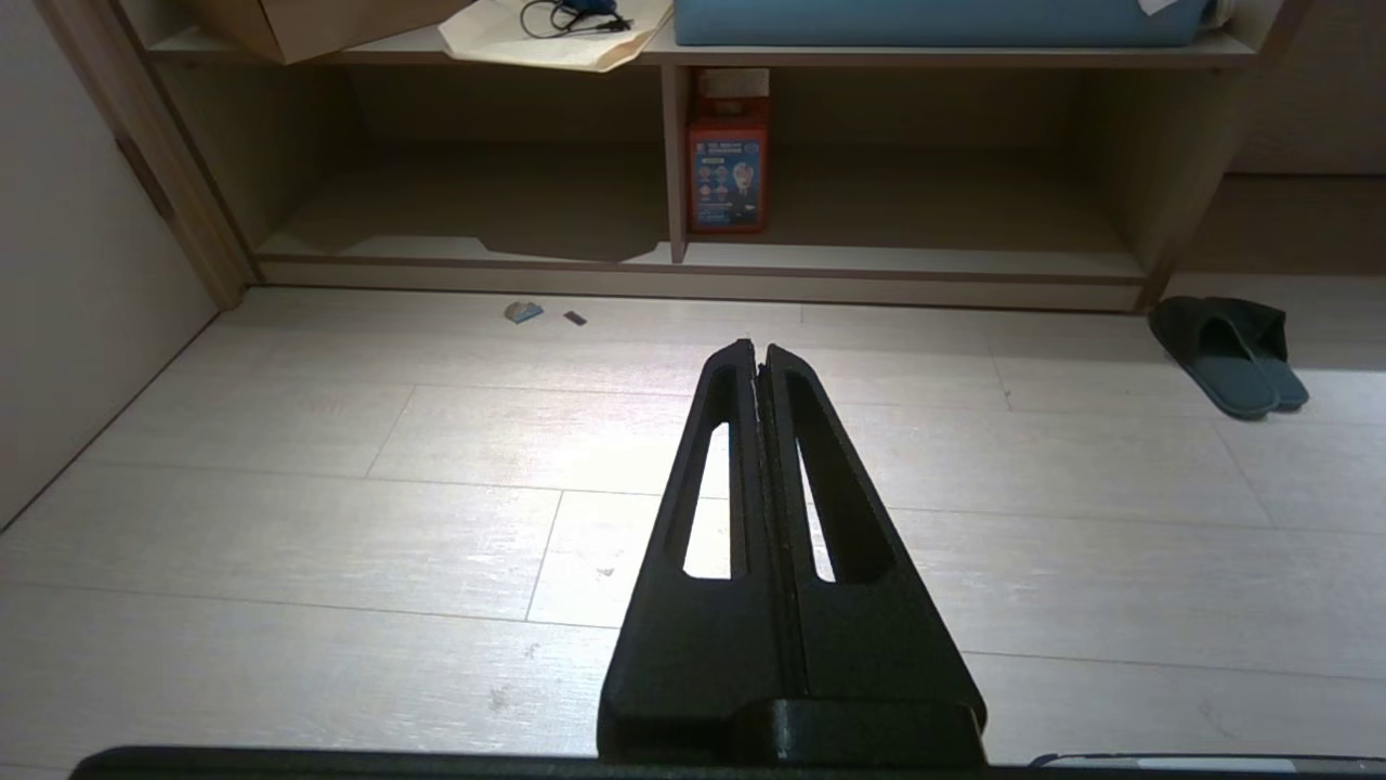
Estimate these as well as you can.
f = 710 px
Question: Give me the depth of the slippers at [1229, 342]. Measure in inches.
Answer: 43.3 inches.

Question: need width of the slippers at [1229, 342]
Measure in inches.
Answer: 6.8 inches.

